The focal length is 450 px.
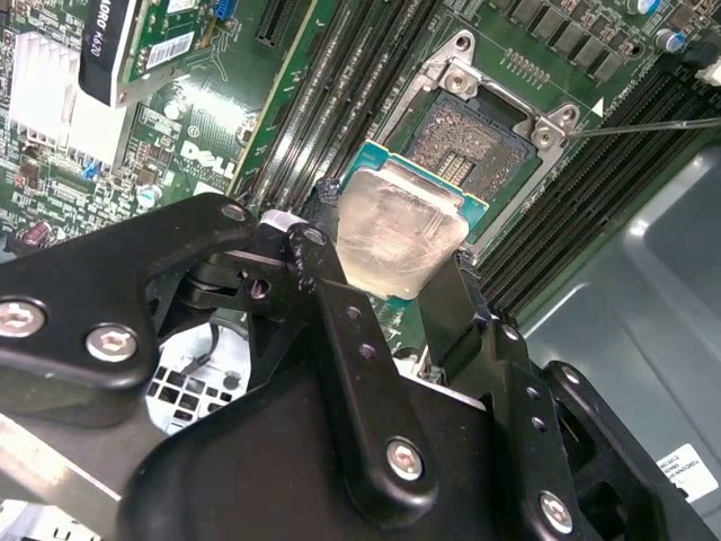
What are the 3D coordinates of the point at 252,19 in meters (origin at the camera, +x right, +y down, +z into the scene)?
(-0.041, -0.097, 0.173)

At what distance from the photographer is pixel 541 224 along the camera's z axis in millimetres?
219

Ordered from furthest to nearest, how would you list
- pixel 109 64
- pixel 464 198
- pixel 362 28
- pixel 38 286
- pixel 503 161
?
1. pixel 503 161
2. pixel 362 28
3. pixel 464 198
4. pixel 109 64
5. pixel 38 286

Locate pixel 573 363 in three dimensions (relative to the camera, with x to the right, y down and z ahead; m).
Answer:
(0.104, 0.046, 0.215)

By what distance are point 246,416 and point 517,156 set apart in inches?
6.88

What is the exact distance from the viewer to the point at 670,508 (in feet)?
0.271

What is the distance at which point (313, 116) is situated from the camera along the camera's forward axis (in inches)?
7.48

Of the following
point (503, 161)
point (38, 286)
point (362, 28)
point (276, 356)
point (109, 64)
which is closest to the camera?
point (38, 286)

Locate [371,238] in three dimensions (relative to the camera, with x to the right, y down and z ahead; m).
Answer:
(0.004, -0.010, 0.147)

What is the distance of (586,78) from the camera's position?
0.595 ft

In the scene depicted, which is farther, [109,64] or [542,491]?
[109,64]

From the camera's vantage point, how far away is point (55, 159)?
20.6 centimetres

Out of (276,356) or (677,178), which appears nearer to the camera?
(276,356)

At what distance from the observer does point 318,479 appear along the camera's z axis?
61 millimetres

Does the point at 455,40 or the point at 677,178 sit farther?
the point at 677,178

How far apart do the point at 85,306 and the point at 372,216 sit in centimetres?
9.2

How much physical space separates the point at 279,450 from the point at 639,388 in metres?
0.174

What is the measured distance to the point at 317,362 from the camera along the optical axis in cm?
8.0

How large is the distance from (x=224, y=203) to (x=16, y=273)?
1.95 inches

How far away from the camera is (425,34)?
0.569ft

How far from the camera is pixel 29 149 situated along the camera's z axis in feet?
0.665

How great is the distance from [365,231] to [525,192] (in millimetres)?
102

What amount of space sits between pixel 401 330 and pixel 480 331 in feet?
0.467
